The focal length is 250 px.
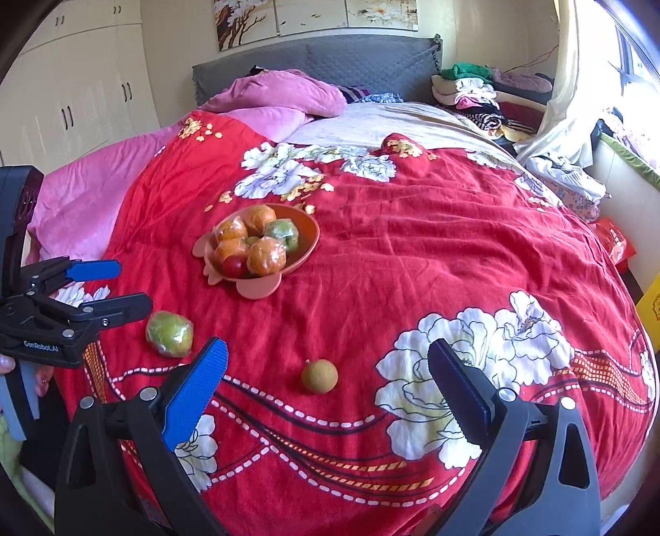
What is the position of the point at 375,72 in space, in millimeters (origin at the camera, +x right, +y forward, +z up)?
(379, 1483, 1532)

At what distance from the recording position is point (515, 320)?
17.8cm

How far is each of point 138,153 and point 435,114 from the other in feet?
4.265

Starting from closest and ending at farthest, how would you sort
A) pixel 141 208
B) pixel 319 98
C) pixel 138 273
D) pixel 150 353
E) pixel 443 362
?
pixel 443 362 → pixel 150 353 → pixel 138 273 → pixel 141 208 → pixel 319 98

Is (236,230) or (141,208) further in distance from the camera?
(141,208)

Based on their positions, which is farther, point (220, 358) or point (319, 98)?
point (319, 98)

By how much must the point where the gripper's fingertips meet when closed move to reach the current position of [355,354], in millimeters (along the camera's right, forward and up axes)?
(21, 59, -28)

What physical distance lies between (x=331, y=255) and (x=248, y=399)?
0.168m

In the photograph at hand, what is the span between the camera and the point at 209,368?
0.093 metres

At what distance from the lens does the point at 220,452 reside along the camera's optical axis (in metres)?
0.140

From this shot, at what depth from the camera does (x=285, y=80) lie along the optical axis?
80.1 cm

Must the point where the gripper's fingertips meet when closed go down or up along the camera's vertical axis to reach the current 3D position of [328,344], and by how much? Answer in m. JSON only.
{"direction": "down", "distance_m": 0.022}

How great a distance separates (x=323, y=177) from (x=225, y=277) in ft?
0.822

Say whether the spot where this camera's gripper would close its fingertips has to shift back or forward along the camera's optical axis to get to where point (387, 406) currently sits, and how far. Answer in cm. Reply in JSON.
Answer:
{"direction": "forward", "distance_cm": 2.3}

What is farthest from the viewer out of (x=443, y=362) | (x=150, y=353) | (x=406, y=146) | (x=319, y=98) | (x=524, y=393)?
(x=319, y=98)

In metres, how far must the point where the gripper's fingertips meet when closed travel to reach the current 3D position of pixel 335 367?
0.056

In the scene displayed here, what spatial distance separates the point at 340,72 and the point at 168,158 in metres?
1.784

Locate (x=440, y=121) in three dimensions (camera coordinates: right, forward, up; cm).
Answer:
(47.4, 84.1, 62.3)

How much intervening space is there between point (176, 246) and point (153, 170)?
0.222 m

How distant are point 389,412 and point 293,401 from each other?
6.9 cm

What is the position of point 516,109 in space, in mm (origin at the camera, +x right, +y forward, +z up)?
(1230, 1034, 1052)

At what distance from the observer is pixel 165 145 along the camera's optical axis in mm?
429

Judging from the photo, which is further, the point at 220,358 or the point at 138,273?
the point at 138,273

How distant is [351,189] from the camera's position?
1.203 ft

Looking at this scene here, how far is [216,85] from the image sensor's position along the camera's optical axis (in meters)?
1.632

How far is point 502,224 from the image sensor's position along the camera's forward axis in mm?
252

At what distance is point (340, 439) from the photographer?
0.145 metres
